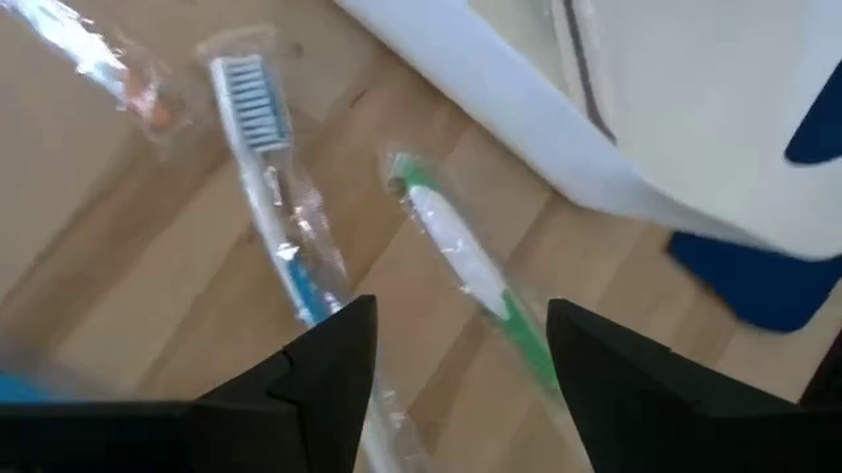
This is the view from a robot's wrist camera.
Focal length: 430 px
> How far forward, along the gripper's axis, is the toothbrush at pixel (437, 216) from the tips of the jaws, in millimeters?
54 mm
